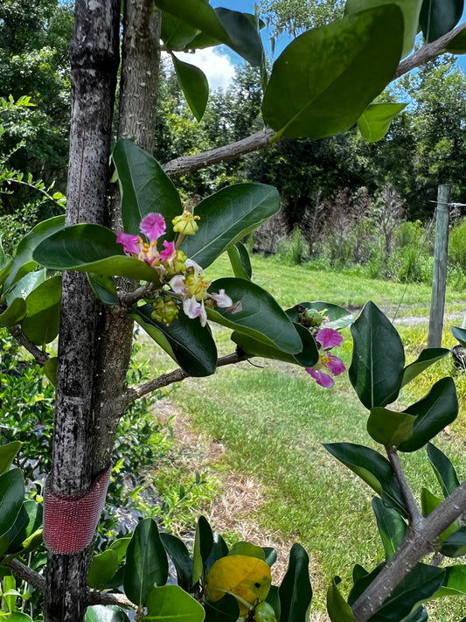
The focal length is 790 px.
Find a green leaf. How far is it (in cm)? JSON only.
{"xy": [334, 74], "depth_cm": 38.7}
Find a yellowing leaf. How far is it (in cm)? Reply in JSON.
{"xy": [239, 579], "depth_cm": 47.3}
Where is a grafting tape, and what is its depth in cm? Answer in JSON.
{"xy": [73, 516], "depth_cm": 47.2}
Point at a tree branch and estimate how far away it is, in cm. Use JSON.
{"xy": [172, 379], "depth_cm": 47.3}
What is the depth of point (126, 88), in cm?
44.3
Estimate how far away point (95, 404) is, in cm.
46.8
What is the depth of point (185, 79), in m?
0.51
